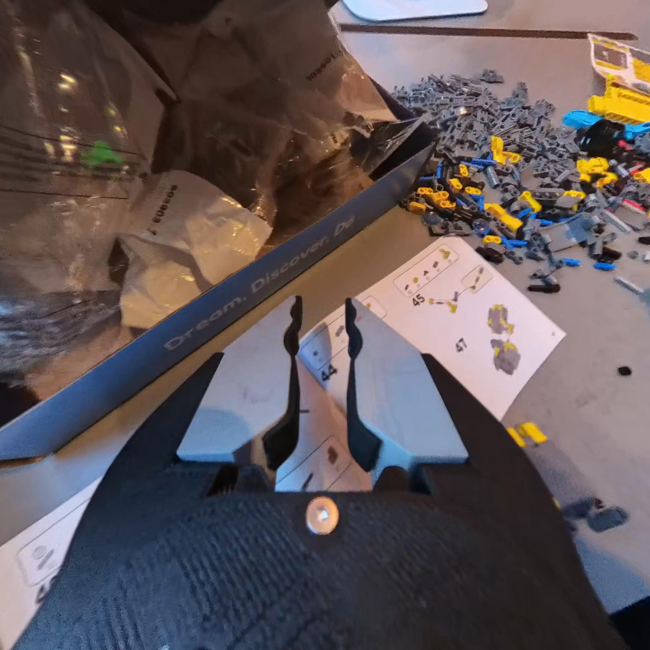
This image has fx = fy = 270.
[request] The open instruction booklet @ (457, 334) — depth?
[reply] Approximately 206 millimetres.
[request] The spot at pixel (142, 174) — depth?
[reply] Approximately 144 millimetres.
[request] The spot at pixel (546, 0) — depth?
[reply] Approximately 443 millimetres.
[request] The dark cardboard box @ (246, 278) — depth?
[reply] Approximately 154 millimetres.
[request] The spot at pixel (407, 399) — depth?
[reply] Approximately 77 millimetres.
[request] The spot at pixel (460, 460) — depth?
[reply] Approximately 63 millimetres.
